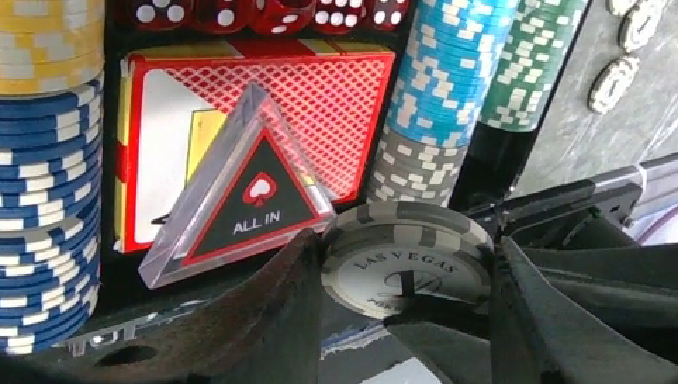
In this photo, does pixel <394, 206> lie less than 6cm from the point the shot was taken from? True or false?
False.
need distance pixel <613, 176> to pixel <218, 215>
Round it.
39cm.
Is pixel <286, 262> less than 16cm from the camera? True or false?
True.
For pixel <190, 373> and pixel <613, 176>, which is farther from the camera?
Pixel <613, 176>.
